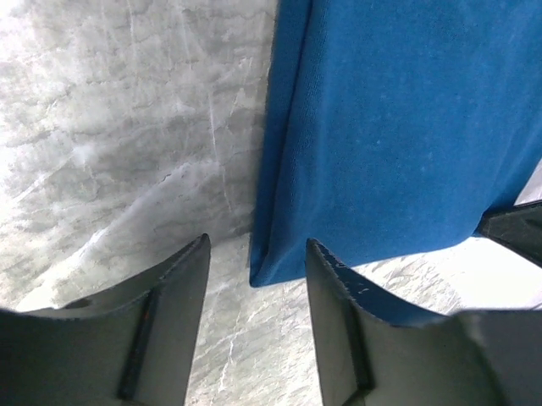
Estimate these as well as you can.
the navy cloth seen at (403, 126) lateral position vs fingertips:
Right by 7.5 centimeters
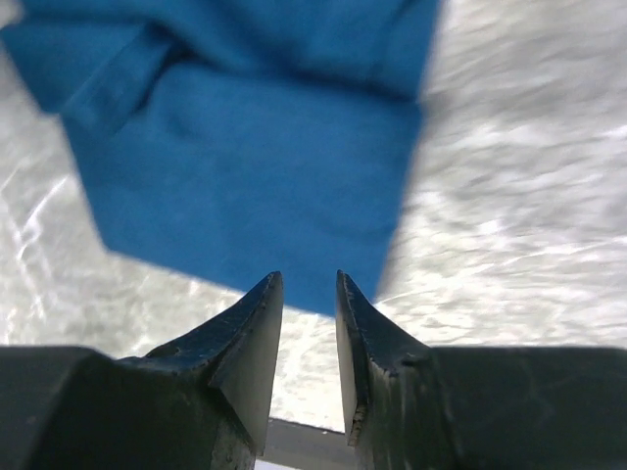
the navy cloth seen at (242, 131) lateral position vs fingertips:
Left by 3.5 centimeters
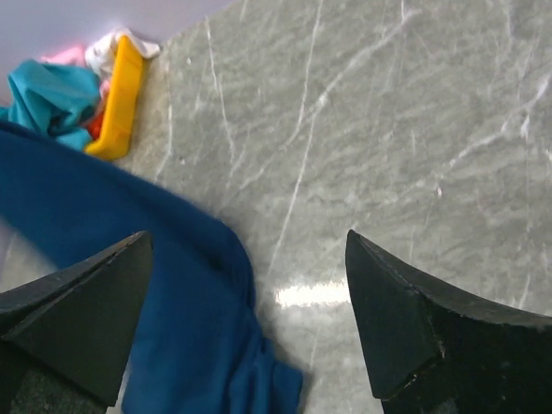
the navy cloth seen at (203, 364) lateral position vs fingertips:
Left by 5.0 centimeters
